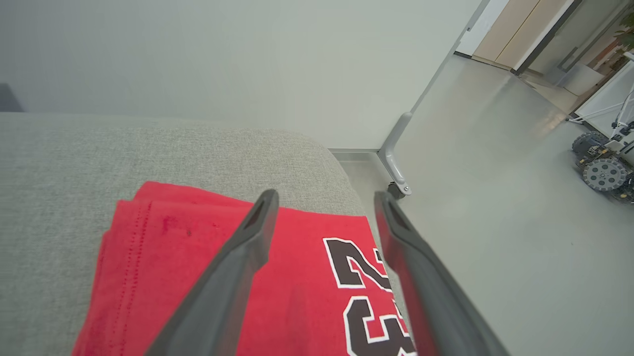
What is the depth value of the garment near (169, 272)? Write numbers in words.
=> Fourteen centimetres
What's the camera's distance to the wheeled metal leg near (396, 168)? Write numbers in words.
=> Eighty-eight centimetres
distance the garment near (169, 272) and the spot at (286, 53)
Write numbers in words.
=> Fifty-one centimetres
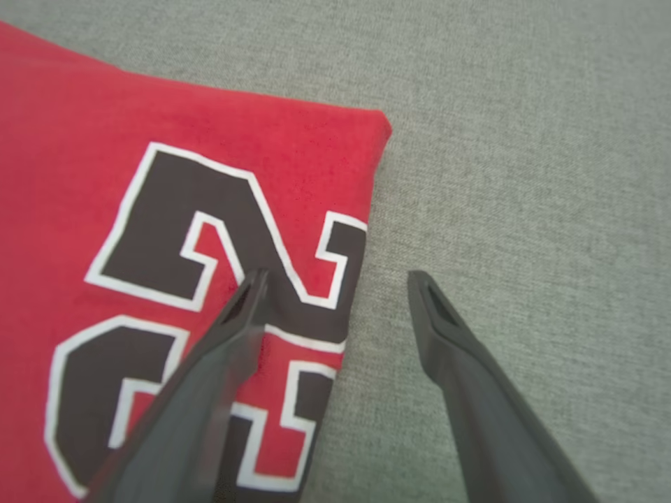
What is the depth value of the garment near (19, 174)? Write numbers in words.
=> Nine centimetres
What's the camera's distance to the spot at (91, 361)? Write numbers in words.
=> Eight centimetres
distance the spot at (254, 325) and the garment near (19, 174)
Write numbers in words.
=> Eight centimetres
